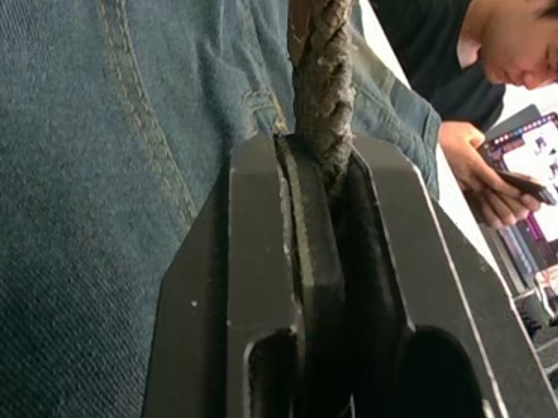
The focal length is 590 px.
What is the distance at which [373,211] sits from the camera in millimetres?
69

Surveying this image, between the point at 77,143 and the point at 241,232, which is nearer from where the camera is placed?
the point at 241,232

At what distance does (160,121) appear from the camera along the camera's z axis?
0.522ft

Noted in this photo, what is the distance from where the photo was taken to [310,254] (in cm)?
6.6

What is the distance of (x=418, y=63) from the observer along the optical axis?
3.195 ft

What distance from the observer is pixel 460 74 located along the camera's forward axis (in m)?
0.994

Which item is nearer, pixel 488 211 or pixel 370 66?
pixel 370 66

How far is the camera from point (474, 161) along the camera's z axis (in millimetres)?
926

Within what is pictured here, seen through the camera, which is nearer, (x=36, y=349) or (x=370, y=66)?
(x=36, y=349)

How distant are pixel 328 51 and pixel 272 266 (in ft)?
0.096

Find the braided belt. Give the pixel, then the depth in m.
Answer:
(324, 17), 0.074 m

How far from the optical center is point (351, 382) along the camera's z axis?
0.068 m

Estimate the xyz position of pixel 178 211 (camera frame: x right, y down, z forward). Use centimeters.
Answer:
(-2.6, 0.0, 15.2)

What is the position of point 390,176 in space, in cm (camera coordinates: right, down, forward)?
(1.4, -0.4, 7.3)

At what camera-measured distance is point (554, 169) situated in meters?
1.490

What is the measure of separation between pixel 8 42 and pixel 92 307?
0.189ft

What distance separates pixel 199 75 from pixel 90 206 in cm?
7.7
